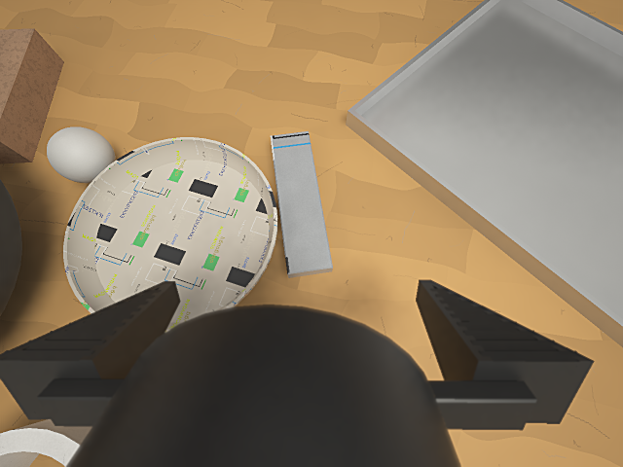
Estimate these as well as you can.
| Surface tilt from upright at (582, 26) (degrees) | 0° |
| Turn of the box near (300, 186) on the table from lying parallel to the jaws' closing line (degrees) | 81° |
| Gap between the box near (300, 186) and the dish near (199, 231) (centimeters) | 0.3 centimetres |
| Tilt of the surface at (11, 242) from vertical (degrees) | 25° |
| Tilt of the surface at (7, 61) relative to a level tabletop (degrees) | 0° |
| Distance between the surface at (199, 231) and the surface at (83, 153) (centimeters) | 9.2 centimetres |
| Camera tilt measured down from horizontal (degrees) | 70° |
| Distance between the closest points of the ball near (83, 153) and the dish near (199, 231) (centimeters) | 0.5 centimetres |
